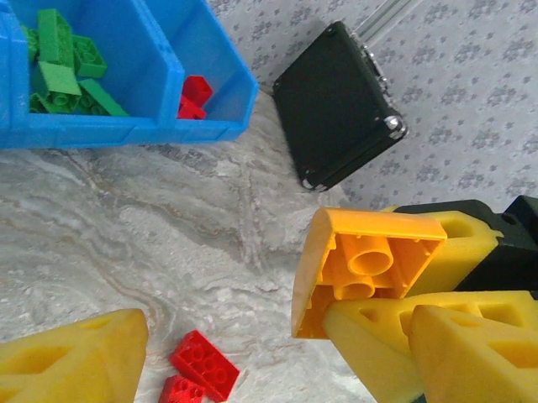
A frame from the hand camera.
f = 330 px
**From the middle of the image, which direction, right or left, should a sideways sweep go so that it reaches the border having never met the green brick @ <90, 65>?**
Right

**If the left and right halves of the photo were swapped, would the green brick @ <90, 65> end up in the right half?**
Yes

